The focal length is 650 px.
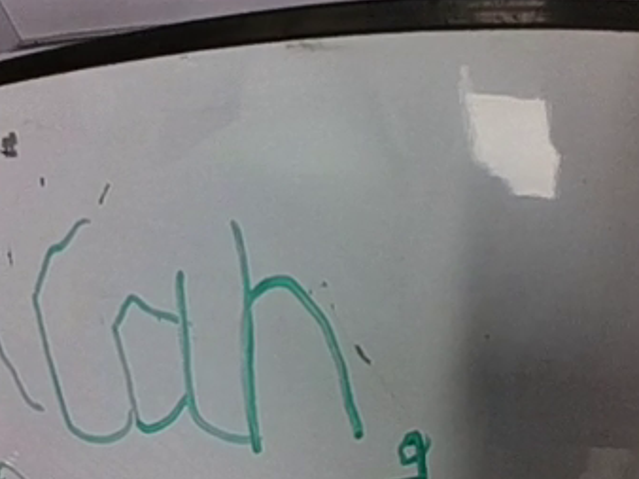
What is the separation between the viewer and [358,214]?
108 millimetres

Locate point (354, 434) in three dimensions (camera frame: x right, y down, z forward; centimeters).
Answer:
(0.6, 3.7, 12.1)

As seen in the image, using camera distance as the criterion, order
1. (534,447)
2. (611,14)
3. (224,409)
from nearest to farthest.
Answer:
(611,14)
(534,447)
(224,409)

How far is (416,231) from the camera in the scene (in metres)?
0.105

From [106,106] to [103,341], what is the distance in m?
0.053

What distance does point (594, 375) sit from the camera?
3.88 inches

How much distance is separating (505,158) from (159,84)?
64mm

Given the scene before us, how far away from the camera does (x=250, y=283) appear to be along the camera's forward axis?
12.1 centimetres

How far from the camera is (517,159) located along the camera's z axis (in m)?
0.095

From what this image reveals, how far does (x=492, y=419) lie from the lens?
0.356 ft

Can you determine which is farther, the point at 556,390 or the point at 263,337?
the point at 263,337

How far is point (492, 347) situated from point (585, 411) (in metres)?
0.020

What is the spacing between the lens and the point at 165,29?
114 millimetres

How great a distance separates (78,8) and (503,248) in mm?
665

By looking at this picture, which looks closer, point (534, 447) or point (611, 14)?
point (611, 14)

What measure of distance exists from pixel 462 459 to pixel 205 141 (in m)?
0.075

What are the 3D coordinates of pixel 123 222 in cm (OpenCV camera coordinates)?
(-4.0, -0.4, 13.0)

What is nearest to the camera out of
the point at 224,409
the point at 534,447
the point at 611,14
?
the point at 611,14

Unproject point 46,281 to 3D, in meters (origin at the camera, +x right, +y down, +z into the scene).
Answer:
(-0.064, 0.009, 0.145)

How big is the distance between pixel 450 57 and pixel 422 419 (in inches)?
2.49

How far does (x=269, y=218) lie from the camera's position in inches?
4.55

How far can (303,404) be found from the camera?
0.124m

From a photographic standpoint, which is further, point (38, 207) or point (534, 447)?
point (38, 207)
